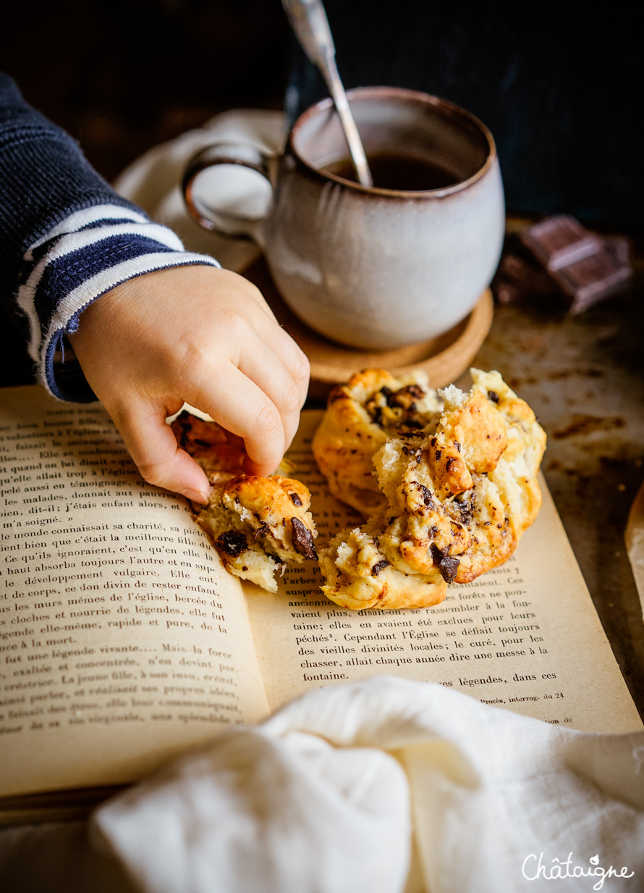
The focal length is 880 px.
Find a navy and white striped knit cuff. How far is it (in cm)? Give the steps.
Pixel: (87, 278)
Opposite edges: (30, 356), (141, 211)
Apparent span = sqrt((141 - 30)^2 + (356 - 211)^2) = 183 px
True span: about 5.9 cm
Depth = focal length * true span / apparent span = 880 * 5.9 / 183 = 28.4 cm
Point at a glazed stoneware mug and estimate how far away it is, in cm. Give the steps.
Pixel: (378, 227)
Opposite edges: (186, 200), (504, 227)
Apparent span = sqrt((504 - 186)^2 + (227 - 200)^2) = 319 px
True span: about 11.6 cm
Depth = focal length * true span / apparent span = 880 * 11.6 / 319 = 32.0 cm
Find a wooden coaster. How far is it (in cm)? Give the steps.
Pixel: (395, 361)
Opposite edges: (284, 329), (474, 355)
Apparent span = sqrt((474 - 284)^2 + (355 - 329)^2) = 192 px
True span: about 7.6 cm
Depth = focal length * true span / apparent span = 880 * 7.6 / 192 = 34.8 cm
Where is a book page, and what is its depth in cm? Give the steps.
Pixel: (453, 637)
Opposite edges: (247, 592), (613, 659)
Apparent span = sqrt((613 - 247)^2 + (659 - 592)^2) = 372 px
True span: about 11.9 cm
Depth = focal length * true span / apparent span = 880 * 11.9 / 372 = 28.2 cm
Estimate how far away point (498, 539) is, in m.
0.277
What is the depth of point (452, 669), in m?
0.274
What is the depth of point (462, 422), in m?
0.280
